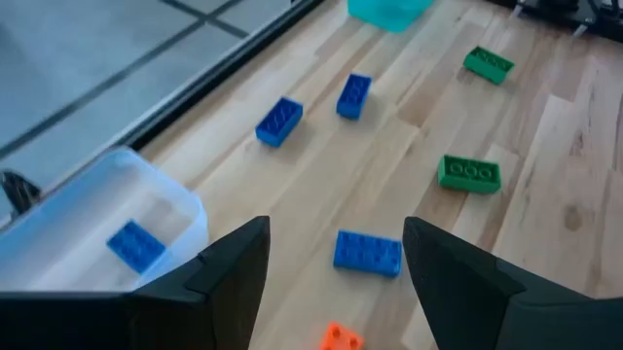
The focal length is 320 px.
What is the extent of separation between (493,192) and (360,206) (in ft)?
0.51

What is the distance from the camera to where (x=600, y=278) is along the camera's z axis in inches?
12.49

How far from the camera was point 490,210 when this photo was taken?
0.36 m

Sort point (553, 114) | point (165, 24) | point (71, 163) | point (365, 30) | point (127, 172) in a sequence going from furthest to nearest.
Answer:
1. point (165, 24)
2. point (71, 163)
3. point (365, 30)
4. point (553, 114)
5. point (127, 172)

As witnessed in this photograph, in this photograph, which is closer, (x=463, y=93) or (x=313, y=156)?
(x=313, y=156)

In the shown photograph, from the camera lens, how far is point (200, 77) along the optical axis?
1.476ft

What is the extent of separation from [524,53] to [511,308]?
59.8 centimetres

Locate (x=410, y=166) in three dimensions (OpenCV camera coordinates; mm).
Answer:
(119, -14, 389)

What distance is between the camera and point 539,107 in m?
0.45

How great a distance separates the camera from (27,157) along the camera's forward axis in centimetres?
143.6

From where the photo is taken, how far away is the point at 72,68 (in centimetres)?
176.8

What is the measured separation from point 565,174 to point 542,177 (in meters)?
0.03

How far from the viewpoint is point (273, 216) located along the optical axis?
1.149ft

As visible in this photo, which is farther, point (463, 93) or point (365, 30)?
point (365, 30)

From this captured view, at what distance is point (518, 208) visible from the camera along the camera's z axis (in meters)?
0.36

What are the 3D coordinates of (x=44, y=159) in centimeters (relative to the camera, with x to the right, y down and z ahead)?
(-123.4, -8.2, 142.8)

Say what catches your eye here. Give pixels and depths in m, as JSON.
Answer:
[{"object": "blue brick", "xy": [367, 254], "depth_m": 0.307}]

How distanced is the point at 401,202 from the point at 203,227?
215 mm
